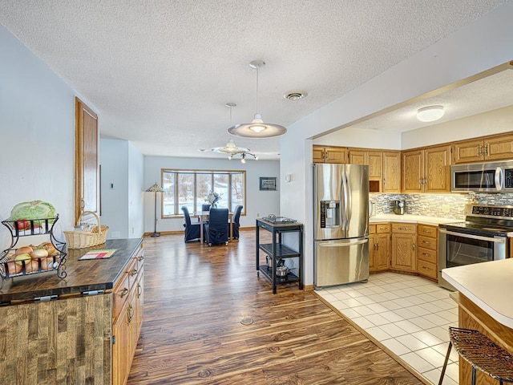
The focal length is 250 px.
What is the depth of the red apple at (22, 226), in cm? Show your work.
Opposite edges: (14, 223), (30, 223)
Physical span ≈ 9.2 cm
Span in pixels = 30 − 14 = 16 px
Depth = focal length × physical span / span in pixels = 250 × 9.2 / 16 = 143.8 cm
